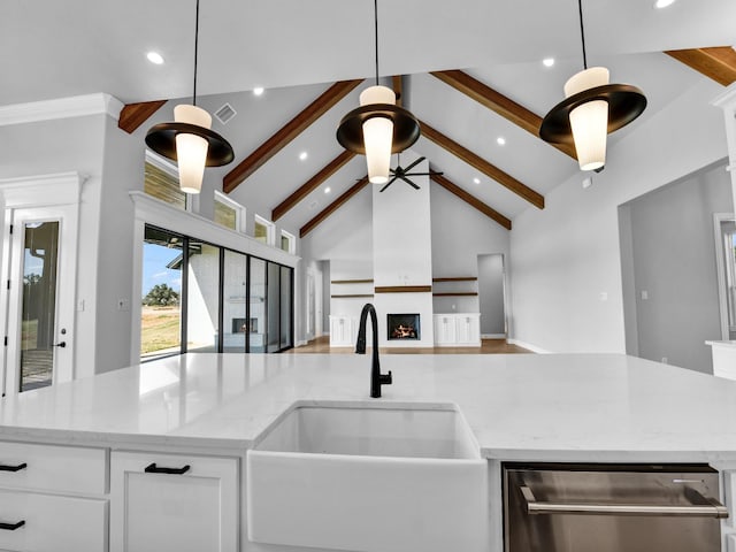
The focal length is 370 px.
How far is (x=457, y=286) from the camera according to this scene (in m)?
9.05

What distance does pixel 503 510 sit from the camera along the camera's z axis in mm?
735

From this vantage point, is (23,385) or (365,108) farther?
(23,385)

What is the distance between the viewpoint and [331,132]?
6.37 m

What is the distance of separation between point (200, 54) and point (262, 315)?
483 centimetres

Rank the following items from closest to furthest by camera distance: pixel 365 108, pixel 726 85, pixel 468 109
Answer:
pixel 365 108 → pixel 726 85 → pixel 468 109

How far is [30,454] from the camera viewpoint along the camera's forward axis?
899 millimetres

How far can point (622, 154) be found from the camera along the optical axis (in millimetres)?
4180

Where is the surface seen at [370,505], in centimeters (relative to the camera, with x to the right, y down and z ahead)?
(1, 46, 73)

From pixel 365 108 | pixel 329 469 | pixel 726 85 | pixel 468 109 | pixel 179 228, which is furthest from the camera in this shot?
pixel 468 109

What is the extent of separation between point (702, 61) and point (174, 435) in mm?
3986

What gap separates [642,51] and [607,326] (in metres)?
3.16

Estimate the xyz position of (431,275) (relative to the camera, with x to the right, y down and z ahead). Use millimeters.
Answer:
(1472, -13, 8422)

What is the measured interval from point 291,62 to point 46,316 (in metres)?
2.91

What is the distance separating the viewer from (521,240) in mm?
8047

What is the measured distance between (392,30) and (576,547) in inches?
107

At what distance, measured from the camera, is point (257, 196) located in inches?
256

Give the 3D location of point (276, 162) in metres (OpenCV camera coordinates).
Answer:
(-1.54, -1.91, 6.15)

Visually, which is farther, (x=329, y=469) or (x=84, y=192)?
(x=84, y=192)

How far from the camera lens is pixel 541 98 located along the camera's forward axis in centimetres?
432

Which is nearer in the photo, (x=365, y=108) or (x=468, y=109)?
(x=365, y=108)

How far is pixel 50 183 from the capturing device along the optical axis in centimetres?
312

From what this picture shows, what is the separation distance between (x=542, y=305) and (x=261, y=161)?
550cm
